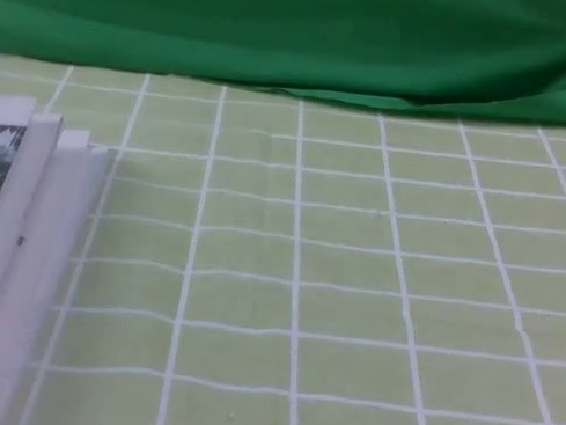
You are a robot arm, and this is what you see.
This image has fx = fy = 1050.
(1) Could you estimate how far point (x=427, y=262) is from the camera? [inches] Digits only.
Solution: 20.0
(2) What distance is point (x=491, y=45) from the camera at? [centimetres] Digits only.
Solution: 66.3
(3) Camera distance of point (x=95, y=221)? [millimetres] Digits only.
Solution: 506
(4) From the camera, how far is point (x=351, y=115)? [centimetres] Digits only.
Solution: 65.2
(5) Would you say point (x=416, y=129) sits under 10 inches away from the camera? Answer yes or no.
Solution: no
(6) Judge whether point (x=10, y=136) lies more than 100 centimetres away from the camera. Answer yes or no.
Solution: no
